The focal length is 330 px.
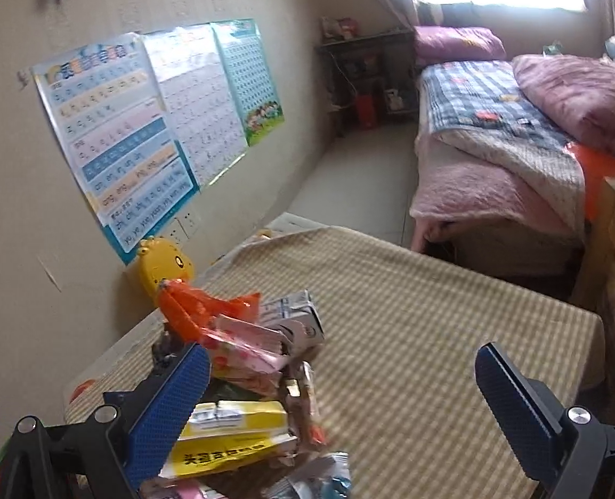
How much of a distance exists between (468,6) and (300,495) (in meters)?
2.81

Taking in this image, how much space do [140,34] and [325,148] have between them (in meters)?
1.53

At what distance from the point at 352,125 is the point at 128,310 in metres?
2.13

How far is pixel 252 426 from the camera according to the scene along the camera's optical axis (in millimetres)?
226

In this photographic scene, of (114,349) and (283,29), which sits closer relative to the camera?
(114,349)

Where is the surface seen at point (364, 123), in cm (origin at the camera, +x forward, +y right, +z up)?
(232.6, 41.3, 95.9)

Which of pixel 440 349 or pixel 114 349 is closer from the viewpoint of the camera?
pixel 440 349

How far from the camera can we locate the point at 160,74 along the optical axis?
86.5cm

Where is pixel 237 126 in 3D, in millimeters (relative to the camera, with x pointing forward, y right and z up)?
(1268, -295, 505)

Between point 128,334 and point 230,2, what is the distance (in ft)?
4.64

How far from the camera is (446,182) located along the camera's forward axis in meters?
0.45

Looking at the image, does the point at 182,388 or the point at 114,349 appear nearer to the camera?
the point at 182,388

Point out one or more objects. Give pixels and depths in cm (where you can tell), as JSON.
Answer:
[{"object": "bed", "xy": [529, 147], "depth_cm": 43.2}, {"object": "yellow packet", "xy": [231, 440], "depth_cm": 21.2}, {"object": "small carton", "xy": [298, 322], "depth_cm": 32.5}, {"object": "yellow duck toy", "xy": [164, 272]}]

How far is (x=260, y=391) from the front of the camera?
0.830 feet

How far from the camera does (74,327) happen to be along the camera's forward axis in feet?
2.04

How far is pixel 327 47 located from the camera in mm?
2072

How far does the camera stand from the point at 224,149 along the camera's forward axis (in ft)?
3.91

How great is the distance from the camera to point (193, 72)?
1003 mm
